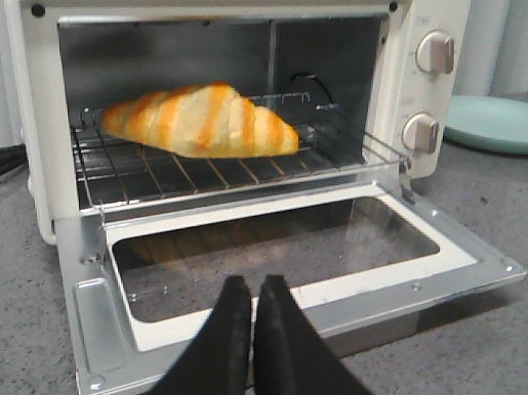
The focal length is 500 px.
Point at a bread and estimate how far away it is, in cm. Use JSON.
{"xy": [194, 120], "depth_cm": 35.8}
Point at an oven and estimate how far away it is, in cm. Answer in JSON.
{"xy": [351, 56], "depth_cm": 47.2}
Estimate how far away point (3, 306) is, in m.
0.348
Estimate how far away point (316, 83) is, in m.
0.535
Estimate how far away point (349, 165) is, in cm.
48.8
